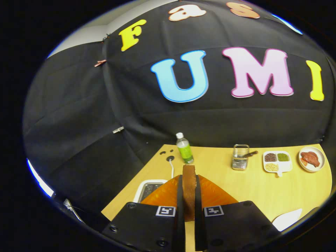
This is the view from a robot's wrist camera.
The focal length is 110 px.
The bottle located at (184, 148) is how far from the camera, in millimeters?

548 mm

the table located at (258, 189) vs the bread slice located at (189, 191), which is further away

the table

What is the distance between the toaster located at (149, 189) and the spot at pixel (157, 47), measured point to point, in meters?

0.794 m

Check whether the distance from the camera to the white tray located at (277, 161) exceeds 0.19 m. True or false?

true

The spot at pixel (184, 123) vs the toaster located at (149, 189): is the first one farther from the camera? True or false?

true

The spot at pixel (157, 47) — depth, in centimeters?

52.8 cm

